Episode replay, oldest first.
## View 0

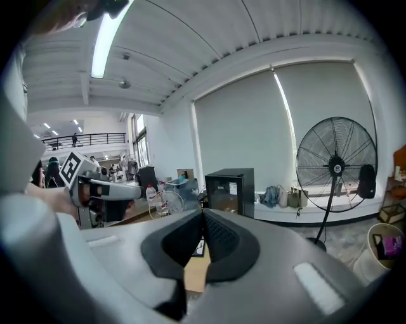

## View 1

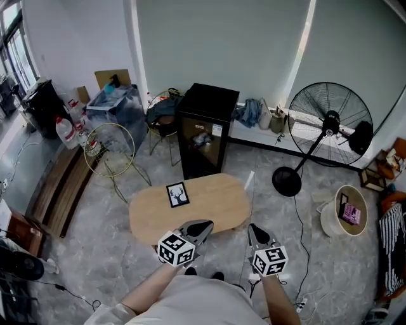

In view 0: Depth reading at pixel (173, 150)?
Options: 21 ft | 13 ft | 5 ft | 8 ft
8 ft
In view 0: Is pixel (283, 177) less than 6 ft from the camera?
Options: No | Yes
Yes
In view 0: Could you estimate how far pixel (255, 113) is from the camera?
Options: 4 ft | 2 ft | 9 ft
4 ft
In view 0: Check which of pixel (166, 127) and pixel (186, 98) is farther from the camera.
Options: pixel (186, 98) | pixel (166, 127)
pixel (166, 127)
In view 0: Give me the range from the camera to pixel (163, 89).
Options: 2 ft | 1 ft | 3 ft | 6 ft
6 ft
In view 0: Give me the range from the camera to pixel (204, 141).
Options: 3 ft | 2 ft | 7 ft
7 ft
